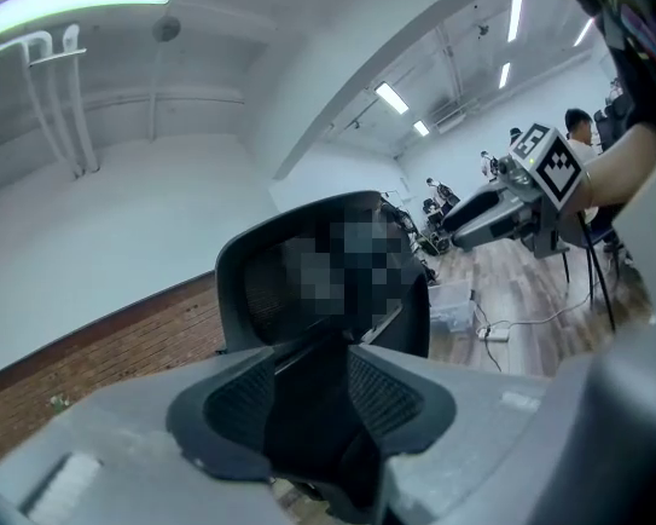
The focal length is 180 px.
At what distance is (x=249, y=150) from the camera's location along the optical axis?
1.767 m

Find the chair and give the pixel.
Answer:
(315, 266)

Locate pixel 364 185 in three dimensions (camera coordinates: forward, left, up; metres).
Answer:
(3.196, -0.689, 1.409)

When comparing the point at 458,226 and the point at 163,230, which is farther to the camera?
the point at 163,230

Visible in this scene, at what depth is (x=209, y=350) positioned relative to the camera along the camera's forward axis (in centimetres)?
128.3

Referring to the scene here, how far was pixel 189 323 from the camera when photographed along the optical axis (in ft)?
4.034

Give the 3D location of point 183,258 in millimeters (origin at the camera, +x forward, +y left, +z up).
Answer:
(1205, 1162, 22)

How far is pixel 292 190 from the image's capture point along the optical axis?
1923mm

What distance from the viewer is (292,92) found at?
45.07 inches

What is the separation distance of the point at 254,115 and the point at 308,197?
111.3 centimetres

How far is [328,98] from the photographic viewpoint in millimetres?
1039

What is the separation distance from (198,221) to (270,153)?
0.981 meters

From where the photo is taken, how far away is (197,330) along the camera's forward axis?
1261 mm

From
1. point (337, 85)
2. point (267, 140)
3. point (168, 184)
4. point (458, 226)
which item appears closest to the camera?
point (458, 226)

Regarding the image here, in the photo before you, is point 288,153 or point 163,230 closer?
point 163,230

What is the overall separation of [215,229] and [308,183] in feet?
4.268

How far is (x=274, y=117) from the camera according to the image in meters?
1.365

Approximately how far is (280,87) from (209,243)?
1.540 meters
